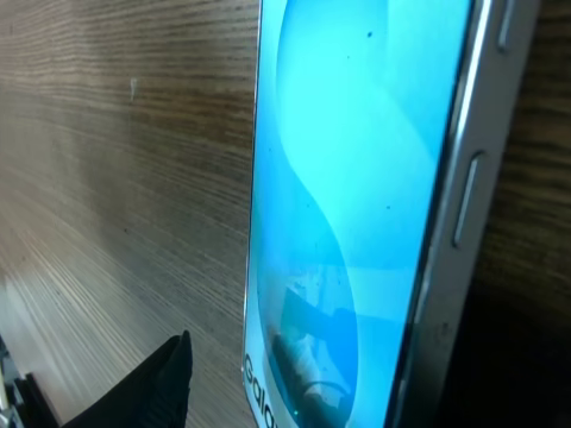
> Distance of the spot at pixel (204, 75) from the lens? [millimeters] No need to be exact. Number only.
124
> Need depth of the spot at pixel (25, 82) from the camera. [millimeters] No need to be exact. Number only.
265
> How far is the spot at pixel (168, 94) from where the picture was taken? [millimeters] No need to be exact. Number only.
141
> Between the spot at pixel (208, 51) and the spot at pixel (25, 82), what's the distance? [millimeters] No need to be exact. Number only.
219
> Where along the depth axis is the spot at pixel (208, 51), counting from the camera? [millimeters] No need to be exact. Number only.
120
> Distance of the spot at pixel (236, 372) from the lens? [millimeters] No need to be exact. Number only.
142
